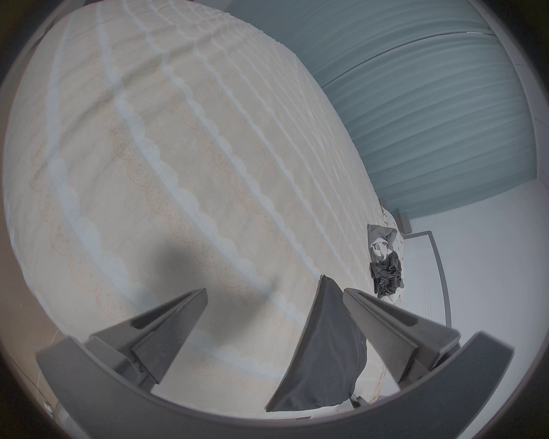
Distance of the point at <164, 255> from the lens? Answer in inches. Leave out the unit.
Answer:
3.7
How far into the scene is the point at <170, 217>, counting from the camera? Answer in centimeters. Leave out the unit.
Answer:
10.4
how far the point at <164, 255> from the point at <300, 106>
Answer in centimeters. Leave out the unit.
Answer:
48.4
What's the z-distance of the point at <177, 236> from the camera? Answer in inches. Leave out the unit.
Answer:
4.1
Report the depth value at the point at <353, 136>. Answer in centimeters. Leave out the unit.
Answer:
122.9
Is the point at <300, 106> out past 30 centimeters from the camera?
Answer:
yep
